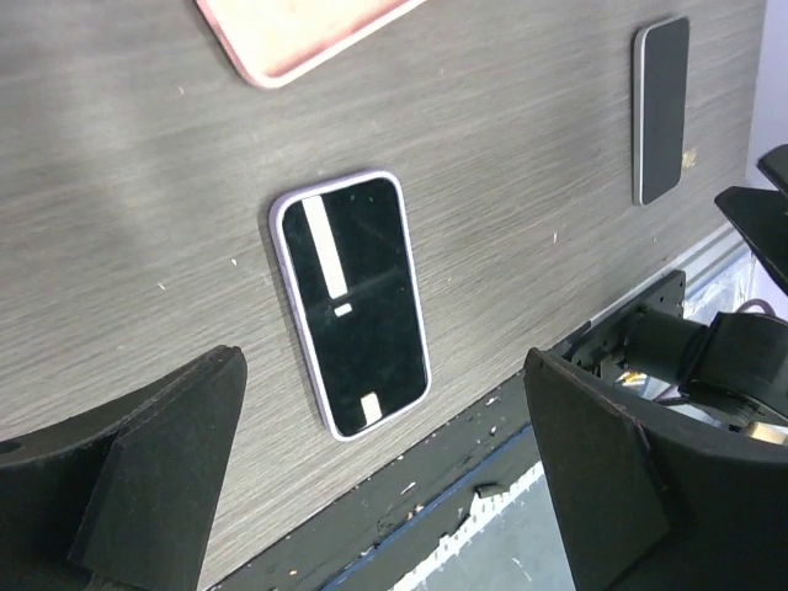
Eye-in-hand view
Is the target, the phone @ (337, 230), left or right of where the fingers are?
left
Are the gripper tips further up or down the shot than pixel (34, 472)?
up
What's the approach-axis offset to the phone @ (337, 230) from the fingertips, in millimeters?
107
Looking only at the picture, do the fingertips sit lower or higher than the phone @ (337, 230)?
lower
